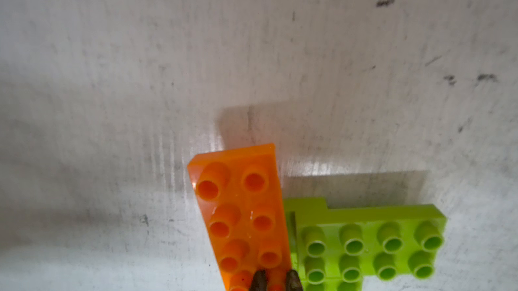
Operator: If a divider were set up midway between the orange brick at [235, 181] and the top lime-green brick at [383, 241], which compartment would the top lime-green brick at [383, 241] end up in, from the camera's view: right or left?
[A] right
[B] left
Robot: [A] right
Operator: Which of the orange brick at [235, 181] or the top lime-green brick at [383, 241] would come nearer the other if slid leftward in the camera's view?
[A] the top lime-green brick
[B] the orange brick
Robot: [A] the top lime-green brick
